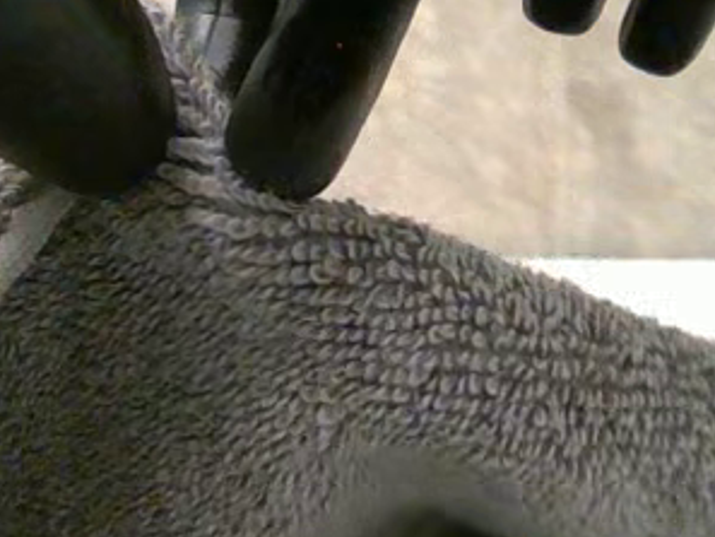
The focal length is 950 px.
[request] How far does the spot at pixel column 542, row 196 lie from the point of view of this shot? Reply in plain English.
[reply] The spot at pixel column 542, row 196 is at a depth of 68.5 centimetres.
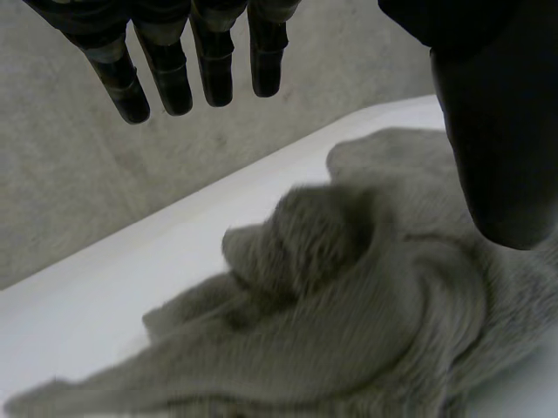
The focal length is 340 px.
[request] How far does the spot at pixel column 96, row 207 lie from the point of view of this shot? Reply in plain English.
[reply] The spot at pixel column 96, row 207 is at a depth of 58.7 centimetres.
